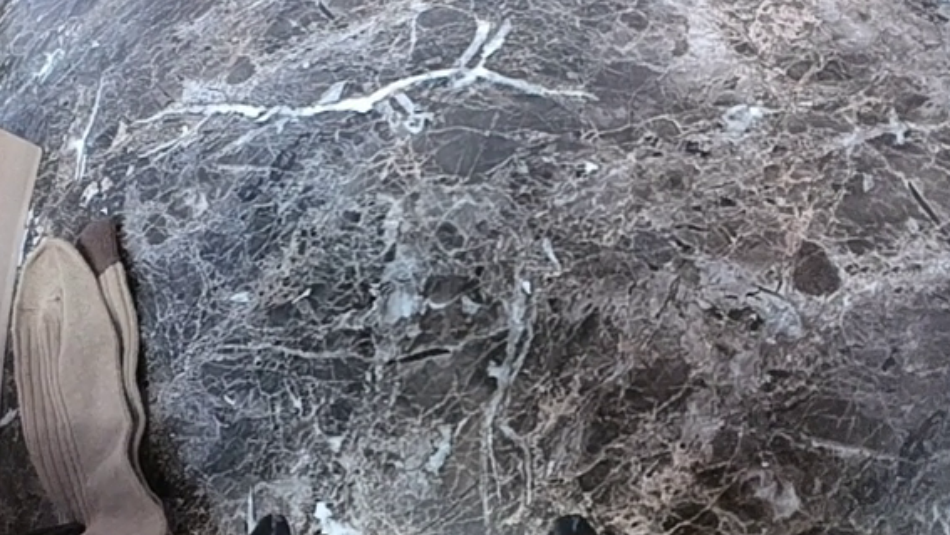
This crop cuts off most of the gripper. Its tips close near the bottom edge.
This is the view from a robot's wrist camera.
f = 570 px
(1) How much space is there between your fingertips and the tan-brown sock @ <99, 240>?
Solution: approximately 250 millimeters
(2) Sideways distance, fingertips to the tan sock @ <69, 374>?
Solution: 167 millimeters to the left
